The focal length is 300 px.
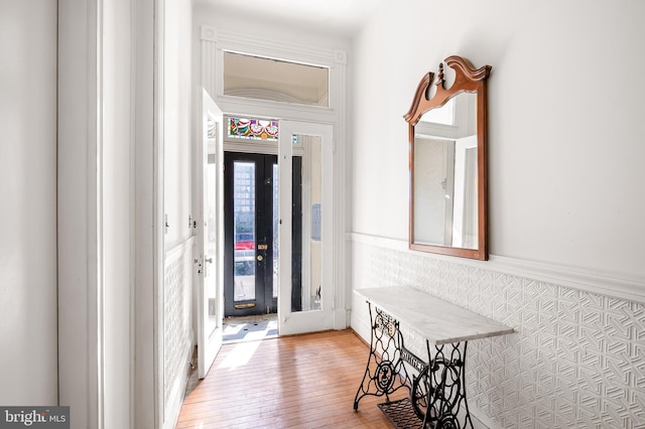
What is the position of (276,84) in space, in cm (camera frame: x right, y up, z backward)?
(-50, 141, -326)

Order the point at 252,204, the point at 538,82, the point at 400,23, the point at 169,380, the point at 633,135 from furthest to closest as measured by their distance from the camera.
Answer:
the point at 252,204, the point at 400,23, the point at 169,380, the point at 538,82, the point at 633,135

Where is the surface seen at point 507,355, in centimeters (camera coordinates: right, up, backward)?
(92, -70, -149)

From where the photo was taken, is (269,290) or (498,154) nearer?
(498,154)

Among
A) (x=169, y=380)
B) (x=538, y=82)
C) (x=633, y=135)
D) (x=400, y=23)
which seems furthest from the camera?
(x=400, y=23)

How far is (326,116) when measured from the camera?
3.24 metres

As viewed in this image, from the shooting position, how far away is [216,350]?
2697 mm

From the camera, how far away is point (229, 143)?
3.65 m

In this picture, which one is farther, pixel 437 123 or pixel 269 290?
pixel 269 290

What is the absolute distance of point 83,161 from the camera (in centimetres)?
97

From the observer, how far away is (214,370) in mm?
2469

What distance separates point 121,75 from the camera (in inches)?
49.5

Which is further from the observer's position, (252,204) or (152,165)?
(252,204)

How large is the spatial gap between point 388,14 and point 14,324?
3.07 meters

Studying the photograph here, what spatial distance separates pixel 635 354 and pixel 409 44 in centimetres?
227

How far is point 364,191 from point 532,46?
6.00 feet

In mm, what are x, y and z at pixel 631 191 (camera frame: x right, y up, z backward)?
(1079, 79, -1054)

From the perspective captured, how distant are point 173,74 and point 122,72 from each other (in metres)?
0.78

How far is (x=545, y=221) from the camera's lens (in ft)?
4.39

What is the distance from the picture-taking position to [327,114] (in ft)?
10.6

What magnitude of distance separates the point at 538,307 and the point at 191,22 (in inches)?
133

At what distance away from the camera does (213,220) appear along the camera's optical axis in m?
2.66

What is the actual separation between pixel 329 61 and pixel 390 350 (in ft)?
9.62
